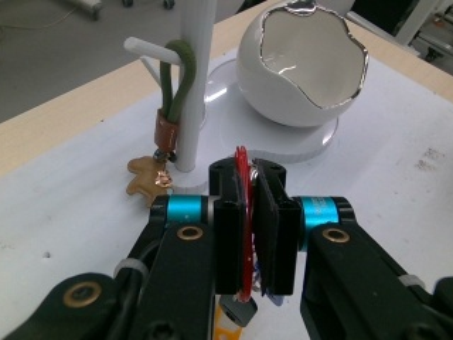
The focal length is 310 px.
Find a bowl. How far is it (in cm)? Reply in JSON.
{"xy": [302, 60], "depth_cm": 36.0}
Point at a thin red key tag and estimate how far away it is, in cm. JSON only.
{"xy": [242, 167], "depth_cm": 10.3}
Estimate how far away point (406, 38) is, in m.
1.71
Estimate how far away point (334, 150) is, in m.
0.35
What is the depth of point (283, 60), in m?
0.36
